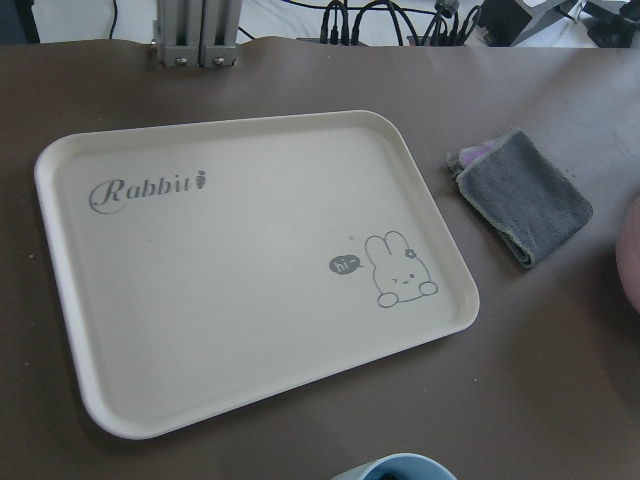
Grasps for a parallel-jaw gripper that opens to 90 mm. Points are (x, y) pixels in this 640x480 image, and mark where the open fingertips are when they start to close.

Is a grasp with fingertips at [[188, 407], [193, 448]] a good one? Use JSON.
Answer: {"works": false, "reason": "slips"}

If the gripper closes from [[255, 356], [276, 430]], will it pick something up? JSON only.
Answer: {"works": true}

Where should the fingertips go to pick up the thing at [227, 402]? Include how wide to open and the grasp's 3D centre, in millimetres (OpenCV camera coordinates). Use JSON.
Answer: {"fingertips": [[264, 354], [293, 424]], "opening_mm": 53, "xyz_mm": [-30, 106, 336]}

